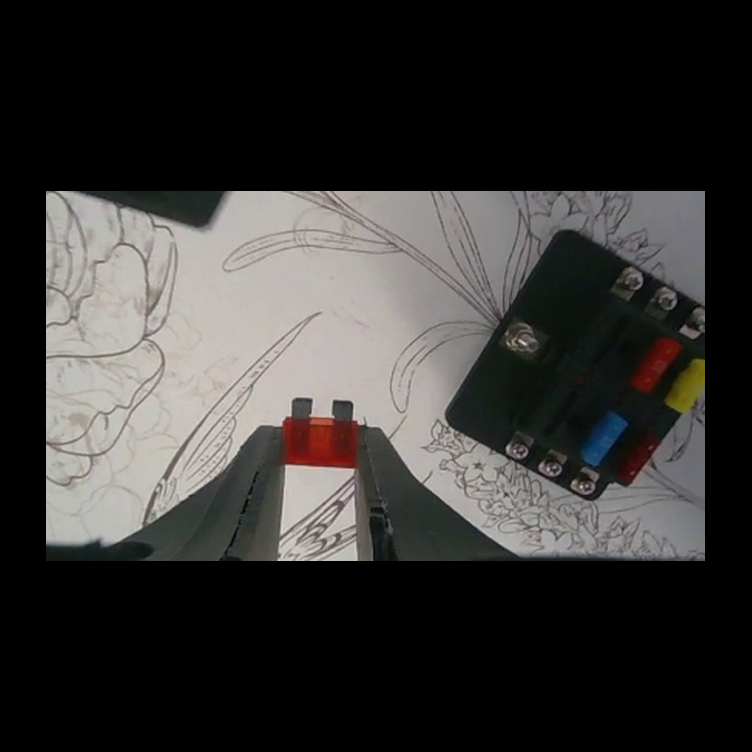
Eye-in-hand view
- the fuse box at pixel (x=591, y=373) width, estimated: 7 cm
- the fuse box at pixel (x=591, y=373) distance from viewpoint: 21 cm
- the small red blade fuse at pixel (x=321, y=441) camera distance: 14 cm
